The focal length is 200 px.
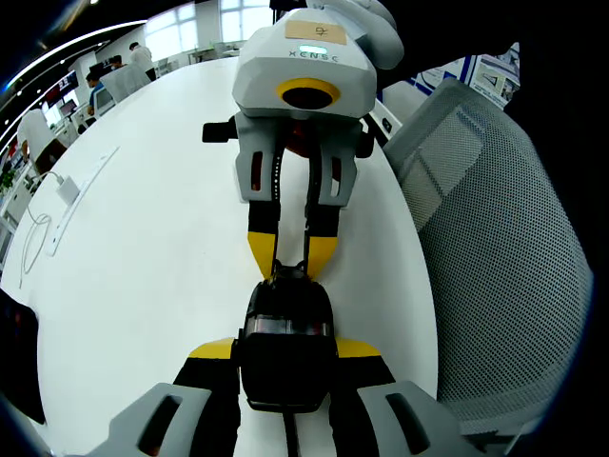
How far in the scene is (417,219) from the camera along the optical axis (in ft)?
0.830

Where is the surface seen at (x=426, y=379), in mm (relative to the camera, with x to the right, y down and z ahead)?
(129, 134, 131)

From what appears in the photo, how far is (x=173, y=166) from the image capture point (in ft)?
0.851

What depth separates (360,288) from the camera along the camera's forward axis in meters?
0.180

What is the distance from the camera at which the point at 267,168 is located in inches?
5.27

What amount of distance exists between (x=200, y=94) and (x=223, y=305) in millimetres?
634

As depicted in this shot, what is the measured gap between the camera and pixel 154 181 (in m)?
0.242

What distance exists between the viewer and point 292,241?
0.662 ft

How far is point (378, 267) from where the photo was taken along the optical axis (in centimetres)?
19.2

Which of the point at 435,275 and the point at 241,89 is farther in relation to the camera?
the point at 435,275

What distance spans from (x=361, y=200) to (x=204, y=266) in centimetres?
19.3

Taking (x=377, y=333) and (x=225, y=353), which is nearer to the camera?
(x=225, y=353)

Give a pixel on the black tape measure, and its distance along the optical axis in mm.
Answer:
[286,314], 85 mm

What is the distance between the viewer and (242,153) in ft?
0.425

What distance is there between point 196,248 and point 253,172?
10.6 cm

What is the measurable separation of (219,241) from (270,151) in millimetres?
109

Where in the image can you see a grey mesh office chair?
(496, 248)

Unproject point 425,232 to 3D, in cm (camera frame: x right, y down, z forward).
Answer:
(17.9, -1.2, 23.5)

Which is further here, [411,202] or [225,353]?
[411,202]
